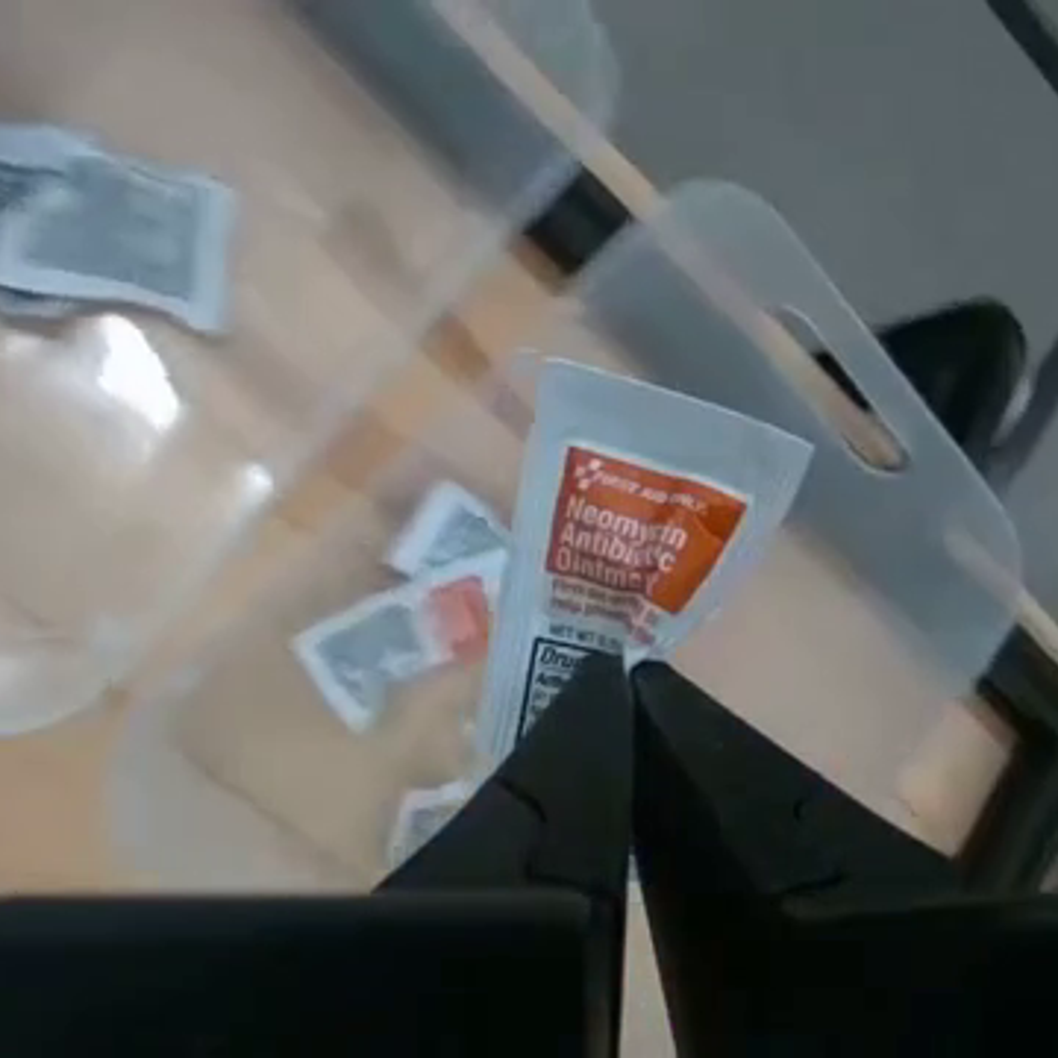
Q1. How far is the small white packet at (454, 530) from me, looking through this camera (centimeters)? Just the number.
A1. 27.2

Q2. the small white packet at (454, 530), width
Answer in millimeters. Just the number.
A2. 28

